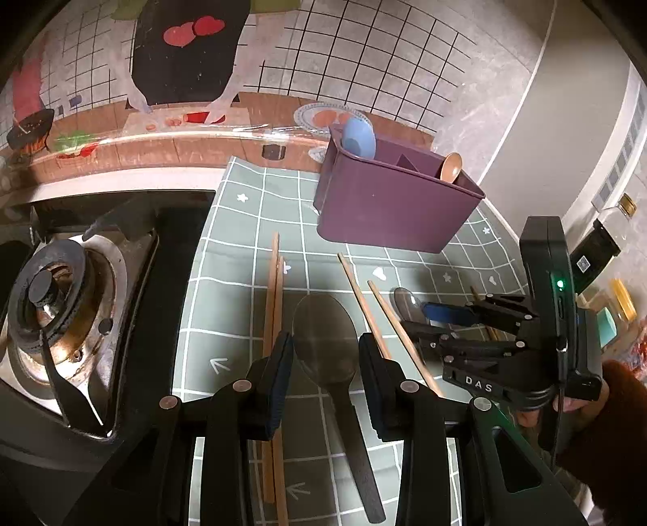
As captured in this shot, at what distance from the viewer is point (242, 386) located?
0.257ft

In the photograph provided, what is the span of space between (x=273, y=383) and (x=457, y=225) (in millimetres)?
288

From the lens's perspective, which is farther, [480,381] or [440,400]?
[480,381]

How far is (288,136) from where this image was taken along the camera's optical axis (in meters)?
0.316

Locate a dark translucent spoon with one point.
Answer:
(323,323)

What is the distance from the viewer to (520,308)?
0.168 metres

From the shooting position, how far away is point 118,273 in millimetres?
169

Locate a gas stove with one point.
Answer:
(60,304)

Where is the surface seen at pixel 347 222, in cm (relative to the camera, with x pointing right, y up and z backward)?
(2.4, 5.4, -25.6)

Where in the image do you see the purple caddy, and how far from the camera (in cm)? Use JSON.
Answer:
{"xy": [396, 202], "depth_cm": 23.9}

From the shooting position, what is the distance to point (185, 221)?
0.235 meters

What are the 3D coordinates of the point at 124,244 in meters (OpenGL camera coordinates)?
(-0.196, 0.028, -0.185)

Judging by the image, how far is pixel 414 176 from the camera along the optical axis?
0.214 meters

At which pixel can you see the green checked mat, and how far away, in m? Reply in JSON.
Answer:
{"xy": [243, 243], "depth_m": 0.238}

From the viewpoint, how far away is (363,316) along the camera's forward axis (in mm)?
222

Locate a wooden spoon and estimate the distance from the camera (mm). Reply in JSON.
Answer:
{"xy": [451, 168], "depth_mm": 276}

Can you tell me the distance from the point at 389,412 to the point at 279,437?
10.5 centimetres

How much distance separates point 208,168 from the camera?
0.318 m

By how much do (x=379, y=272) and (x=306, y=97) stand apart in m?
0.253

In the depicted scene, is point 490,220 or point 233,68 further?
point 490,220

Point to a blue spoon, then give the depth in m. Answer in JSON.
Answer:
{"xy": [358, 137], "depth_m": 0.182}

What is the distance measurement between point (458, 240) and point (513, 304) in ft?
0.652

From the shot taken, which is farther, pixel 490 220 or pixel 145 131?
pixel 490 220
